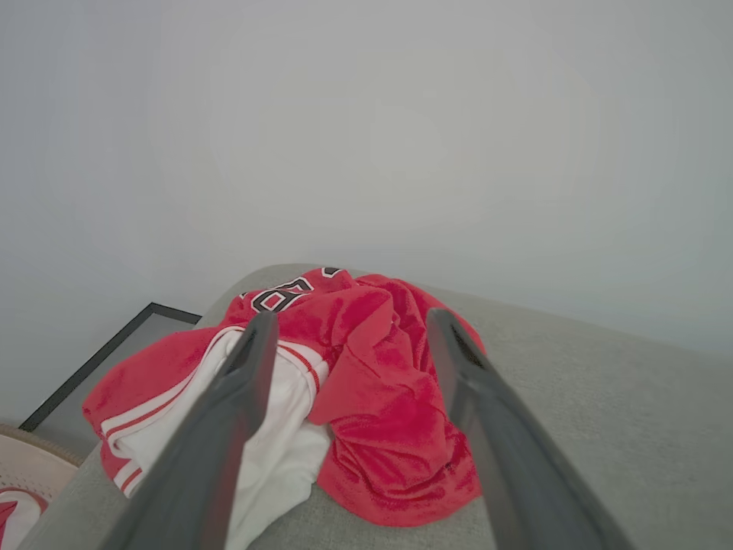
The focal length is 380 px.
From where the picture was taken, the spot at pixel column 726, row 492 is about 0.261 m away.
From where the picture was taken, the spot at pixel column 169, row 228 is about 0.711 m away.
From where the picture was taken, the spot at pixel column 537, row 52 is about 0.383 m away.
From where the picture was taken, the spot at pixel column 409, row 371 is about 0.252 m away.
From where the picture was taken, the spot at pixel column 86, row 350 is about 0.689 m away.
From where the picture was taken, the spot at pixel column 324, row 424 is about 0.257 m away.
